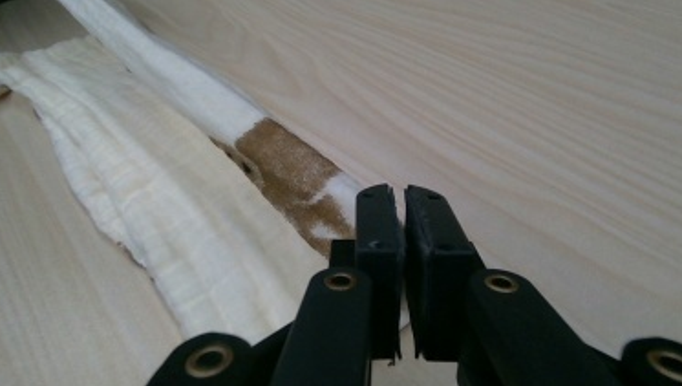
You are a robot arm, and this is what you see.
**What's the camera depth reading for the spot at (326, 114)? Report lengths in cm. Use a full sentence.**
The distance between the lens and the spot at (326, 114) is 21.3 centimetres.

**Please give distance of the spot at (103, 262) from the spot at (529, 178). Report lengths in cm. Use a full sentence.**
Going straight from the spot at (103, 262) to the spot at (529, 178) covers 19.0 centimetres.

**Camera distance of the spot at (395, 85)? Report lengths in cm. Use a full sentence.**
The spot at (395, 85) sits 22.2 centimetres from the camera.

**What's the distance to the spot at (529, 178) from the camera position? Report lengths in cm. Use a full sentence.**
In camera coordinates, the spot at (529, 178) has a depth of 17.4 centimetres.

